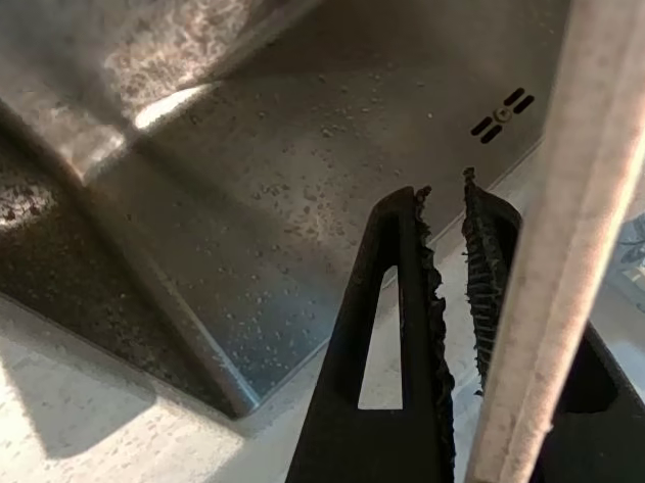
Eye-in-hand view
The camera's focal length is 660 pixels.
### In this picture, how far from the camera is pixel (466, 61)? (Unit: cm) A rough figure will do. Spell it out.
forty-four centimetres

### How far does pixel (265, 276) lie from the point of view of this shot? (Unit: cm) A rough figure will do. Spell it out.
forty-one centimetres

### Has pixel (502, 116) got more than 30 centimetres of space between it and the camera?
yes

